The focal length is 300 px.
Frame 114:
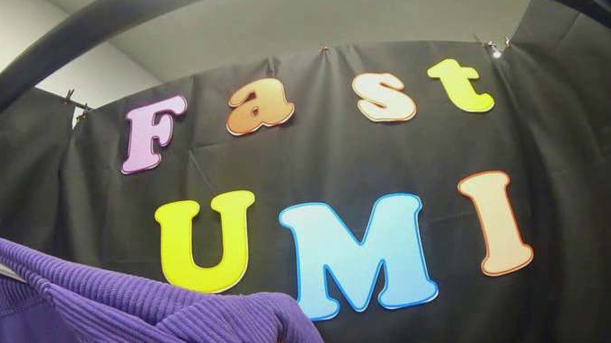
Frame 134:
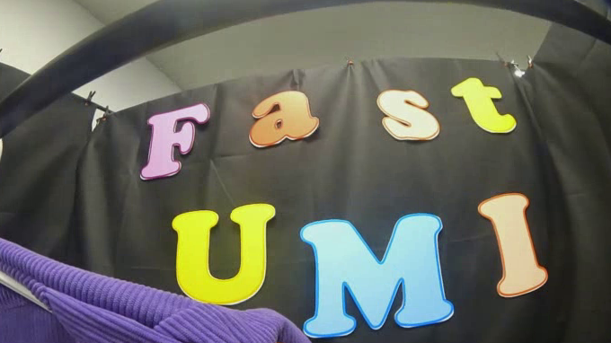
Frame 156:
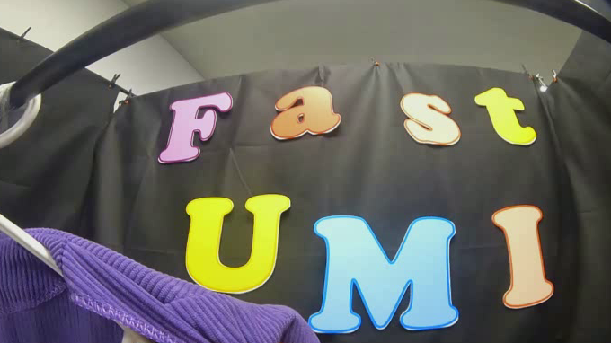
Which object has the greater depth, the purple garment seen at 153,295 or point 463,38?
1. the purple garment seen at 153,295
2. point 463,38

2

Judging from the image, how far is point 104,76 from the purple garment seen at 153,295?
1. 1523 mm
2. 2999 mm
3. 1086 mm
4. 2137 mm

1

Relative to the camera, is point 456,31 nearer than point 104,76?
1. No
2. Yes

1

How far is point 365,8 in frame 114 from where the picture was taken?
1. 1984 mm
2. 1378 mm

1

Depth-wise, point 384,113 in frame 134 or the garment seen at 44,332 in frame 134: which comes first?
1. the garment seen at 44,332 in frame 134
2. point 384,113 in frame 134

1

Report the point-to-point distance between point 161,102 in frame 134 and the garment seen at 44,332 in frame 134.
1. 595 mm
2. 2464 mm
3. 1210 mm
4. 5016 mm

3

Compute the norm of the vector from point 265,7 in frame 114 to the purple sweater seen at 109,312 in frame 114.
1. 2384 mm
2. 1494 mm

1

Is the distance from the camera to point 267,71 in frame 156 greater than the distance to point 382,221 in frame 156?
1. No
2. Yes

2

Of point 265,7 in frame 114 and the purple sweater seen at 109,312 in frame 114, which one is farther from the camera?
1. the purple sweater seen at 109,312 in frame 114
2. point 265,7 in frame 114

2

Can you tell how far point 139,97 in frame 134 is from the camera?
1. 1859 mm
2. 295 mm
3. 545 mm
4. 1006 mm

1

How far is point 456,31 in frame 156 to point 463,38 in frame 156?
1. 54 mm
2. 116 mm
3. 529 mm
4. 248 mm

2

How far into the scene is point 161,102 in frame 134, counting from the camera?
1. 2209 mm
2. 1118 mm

2

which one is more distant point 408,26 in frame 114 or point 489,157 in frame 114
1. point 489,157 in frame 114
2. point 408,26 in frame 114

2

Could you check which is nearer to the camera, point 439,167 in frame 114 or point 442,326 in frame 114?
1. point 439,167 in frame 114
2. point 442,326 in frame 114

2

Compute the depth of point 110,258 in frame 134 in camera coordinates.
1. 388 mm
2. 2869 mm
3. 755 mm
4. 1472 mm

3

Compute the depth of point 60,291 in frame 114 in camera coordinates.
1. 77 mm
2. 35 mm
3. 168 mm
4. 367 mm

1

